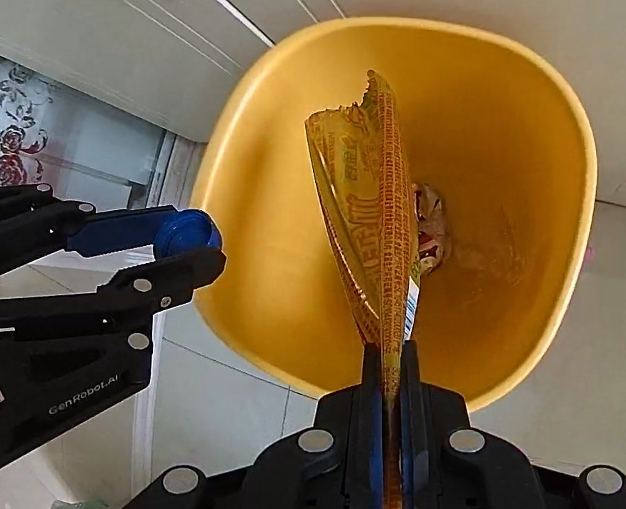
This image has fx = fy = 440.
How far away from the viewer does pixel (363, 9) sit (cm)? 24.4
What's the as-the-crow-flies distance from pixel (363, 9) to pixel (582, 420) (cm)? 62.8
In this picture, how far from the camera is pixel (582, 420) (cm)? 54.1
Pixel (599, 106) — depth (cm)? 26.0
From the camera's viewpoint, is pixel (131, 142) closer in than pixel (432, 87)? Reply YES or NO. NO
the depth at pixel (558, 209) (cm)? 22.1
Estimate depth: pixel (288, 373). I need it in cm. 22.1
